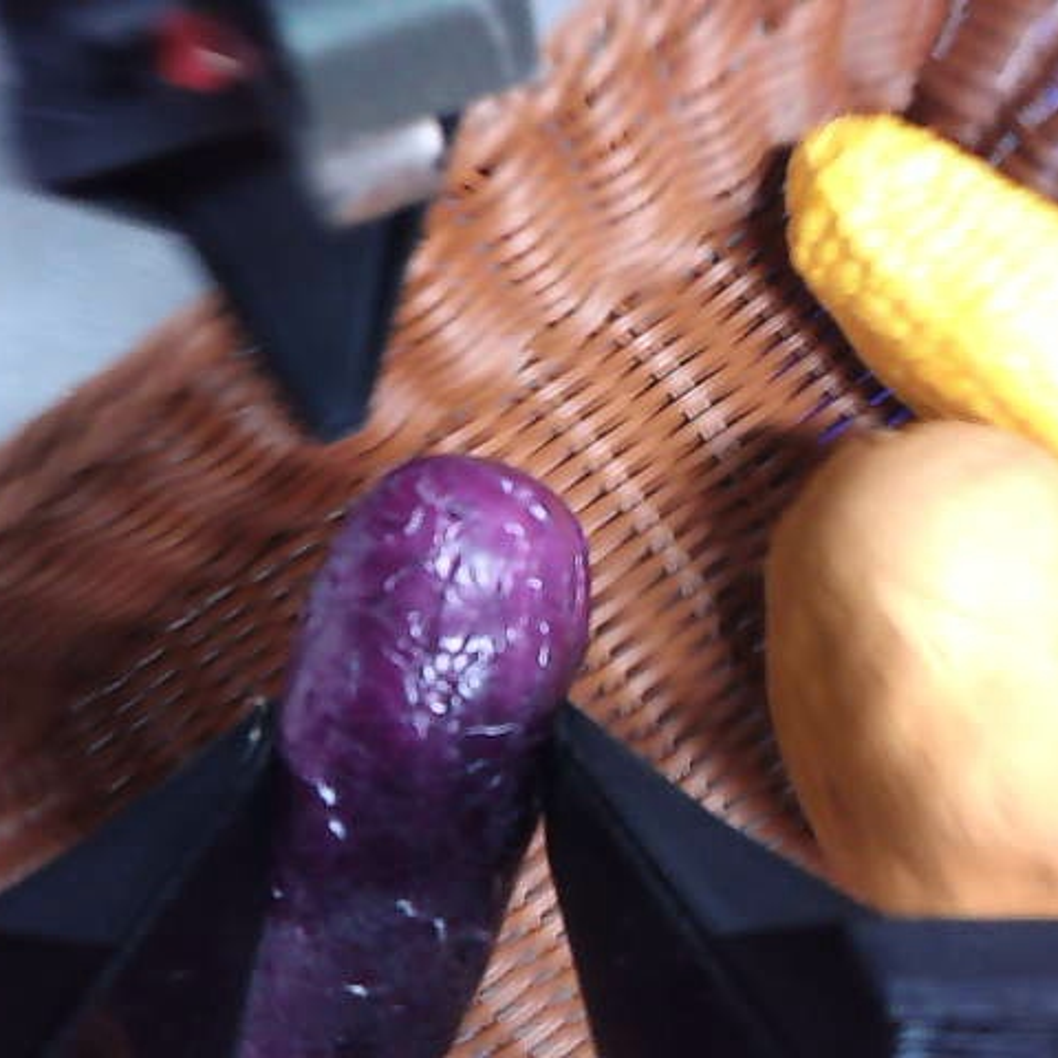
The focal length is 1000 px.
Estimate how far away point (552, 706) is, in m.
0.104
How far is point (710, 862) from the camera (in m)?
0.081
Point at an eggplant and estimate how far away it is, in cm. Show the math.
Pixel: (441, 644)
Edges: (279, 735), (536, 805)
Size in pixels = √((536 − 279)² + (805 − 735)²) = 266 px
Actual size ≈ 2.8 cm
Depth = focal length × actual size ÷ size in pixels = 1000 × 2.8 ÷ 266 = 10.5 cm
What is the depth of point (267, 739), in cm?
10.7
